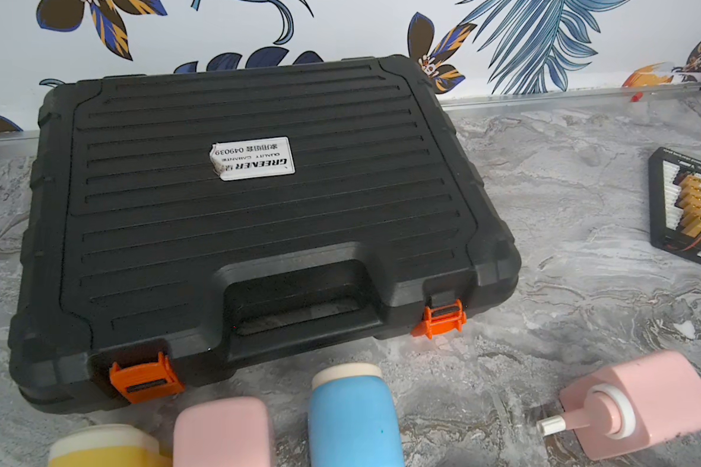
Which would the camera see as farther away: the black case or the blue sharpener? It's the black case.
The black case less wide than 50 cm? Yes.
